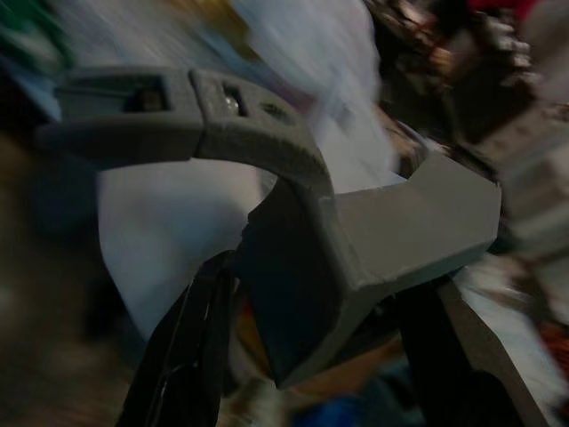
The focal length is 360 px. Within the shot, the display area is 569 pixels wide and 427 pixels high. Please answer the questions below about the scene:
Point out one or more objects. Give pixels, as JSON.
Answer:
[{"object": "pale sheet", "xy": [177, 239]}]

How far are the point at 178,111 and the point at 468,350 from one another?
0.223 feet

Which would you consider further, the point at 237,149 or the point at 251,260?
the point at 251,260

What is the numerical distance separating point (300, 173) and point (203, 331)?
0.128 ft

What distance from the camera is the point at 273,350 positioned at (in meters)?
0.086

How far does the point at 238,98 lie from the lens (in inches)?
2.56

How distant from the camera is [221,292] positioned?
0.092 meters

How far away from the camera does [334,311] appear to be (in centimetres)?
7.1

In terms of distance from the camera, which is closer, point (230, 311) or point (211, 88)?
point (211, 88)

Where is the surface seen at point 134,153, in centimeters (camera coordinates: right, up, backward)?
(-2.2, 0.8, -5.4)

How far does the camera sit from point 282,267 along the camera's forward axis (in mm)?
83

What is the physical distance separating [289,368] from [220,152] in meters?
0.053

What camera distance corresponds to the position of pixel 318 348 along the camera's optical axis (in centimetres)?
7.7

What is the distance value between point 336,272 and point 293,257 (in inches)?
0.50

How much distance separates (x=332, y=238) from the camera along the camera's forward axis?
0.231 ft

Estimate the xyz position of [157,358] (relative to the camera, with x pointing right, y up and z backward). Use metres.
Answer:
(-0.025, -0.029, -0.070)

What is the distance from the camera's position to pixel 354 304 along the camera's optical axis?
70 mm

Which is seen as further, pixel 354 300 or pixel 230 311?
pixel 230 311
